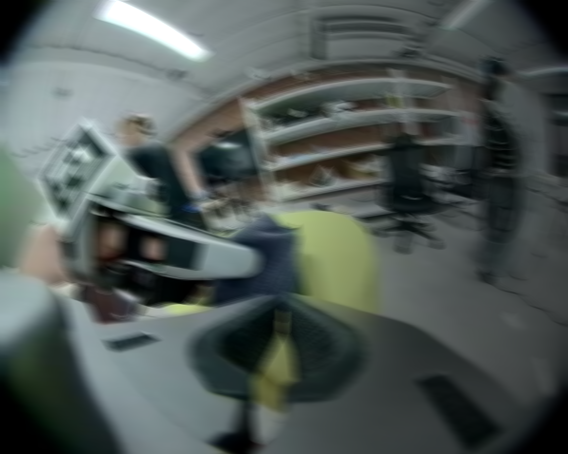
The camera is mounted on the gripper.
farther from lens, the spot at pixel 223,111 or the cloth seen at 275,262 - The spot at pixel 223,111
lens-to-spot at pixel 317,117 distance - 5 feet
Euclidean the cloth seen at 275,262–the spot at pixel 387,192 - 6 feet
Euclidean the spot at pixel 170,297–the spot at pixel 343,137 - 9 feet
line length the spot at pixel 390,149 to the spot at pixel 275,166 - 5 feet
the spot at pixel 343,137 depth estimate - 7 feet
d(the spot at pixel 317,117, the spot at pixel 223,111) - 6 feet
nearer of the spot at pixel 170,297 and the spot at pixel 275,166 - The spot at pixel 170,297
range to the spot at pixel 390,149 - 4 feet
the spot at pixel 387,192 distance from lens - 5 feet
